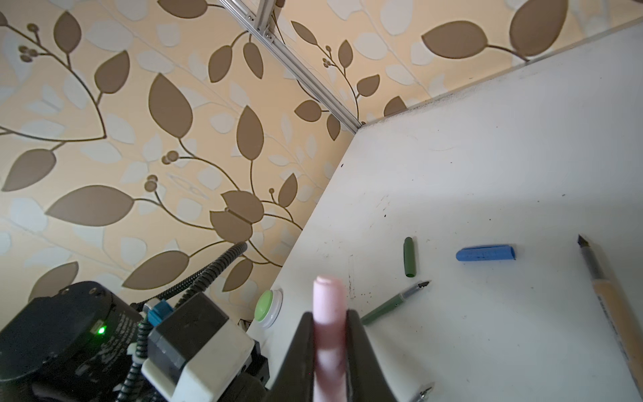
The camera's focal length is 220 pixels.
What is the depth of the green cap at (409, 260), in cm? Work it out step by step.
Actual size ≈ 5.8 cm
Opposite edges: (407, 237), (411, 277)
Size in pixels = √((411 - 407)² + (277 - 237)²) = 40 px
Depth = focal length · actual size / size in pixels = 220 · 5.8 / 40 = 31.9 cm
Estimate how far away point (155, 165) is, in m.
0.595
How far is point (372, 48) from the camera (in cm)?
54.1
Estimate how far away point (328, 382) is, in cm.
8.8
